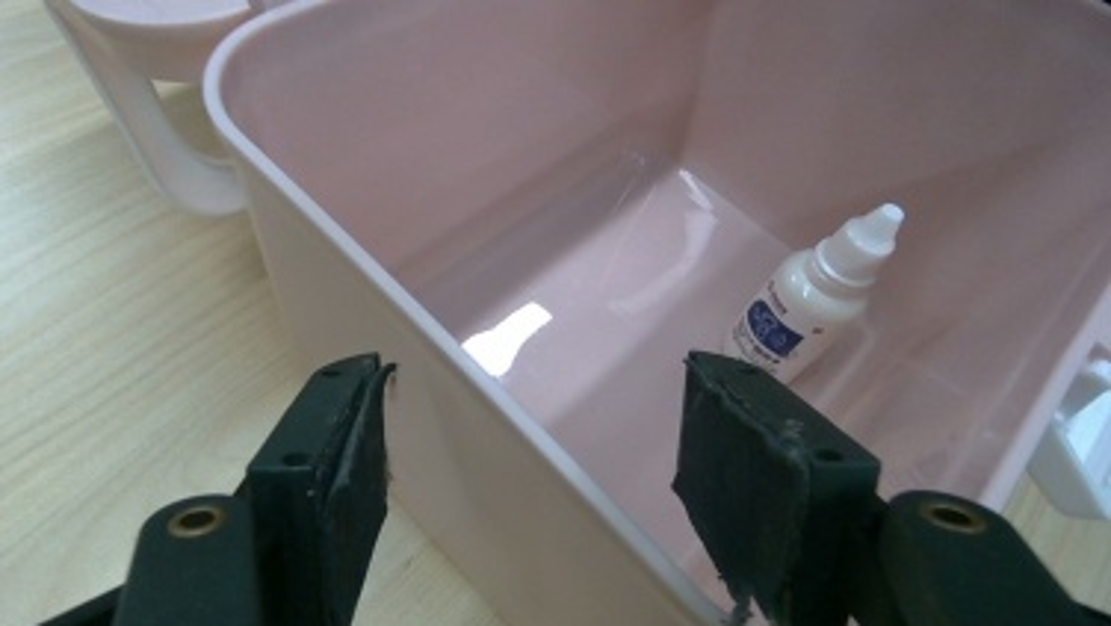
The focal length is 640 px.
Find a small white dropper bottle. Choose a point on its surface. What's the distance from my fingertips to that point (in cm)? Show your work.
Where the fingertips would meet: at (542, 391), depth ~ 11.2 cm
Small white dropper bottle: at (808, 302), depth ~ 21.3 cm
Forward = object depth - fingertip depth = 21.3 - 11.2 = 10.1 cm
Right of the fingertips ~ 9.8 cm
Down from the fingertips ~ -2.4 cm
Distance = sqrt(forward**2 + right**2 + down**2) = sqrt(10.1**2 + 9.8**2 + (-2.4)**2) = 14.3 cm
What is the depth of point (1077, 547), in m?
0.237
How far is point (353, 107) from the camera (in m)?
0.167
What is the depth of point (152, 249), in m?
0.252
